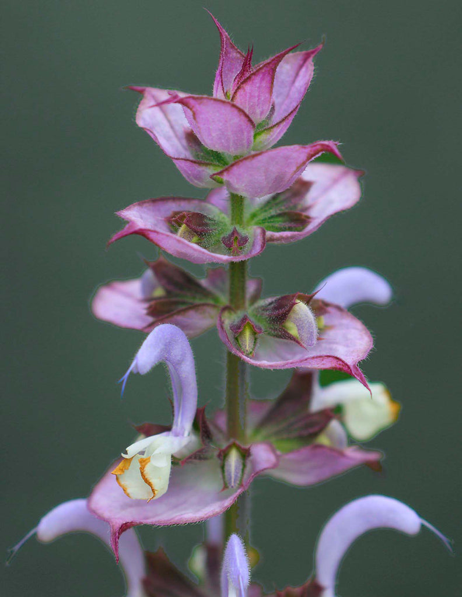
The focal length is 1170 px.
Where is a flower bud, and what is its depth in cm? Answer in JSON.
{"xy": [301, 324], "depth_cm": 14.1}
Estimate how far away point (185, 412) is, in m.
0.145
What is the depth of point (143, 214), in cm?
14.2
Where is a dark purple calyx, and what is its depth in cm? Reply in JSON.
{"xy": [293, 415], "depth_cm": 16.5}
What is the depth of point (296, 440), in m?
0.162
